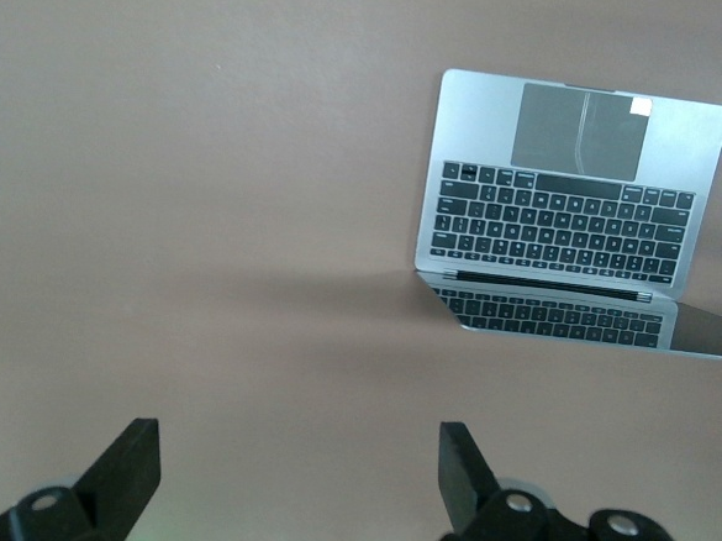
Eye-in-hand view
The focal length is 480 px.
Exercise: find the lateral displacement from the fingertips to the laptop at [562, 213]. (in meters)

right: 0.257

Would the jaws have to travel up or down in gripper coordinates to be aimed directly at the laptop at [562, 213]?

up

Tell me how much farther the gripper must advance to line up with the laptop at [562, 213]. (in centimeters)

35.3

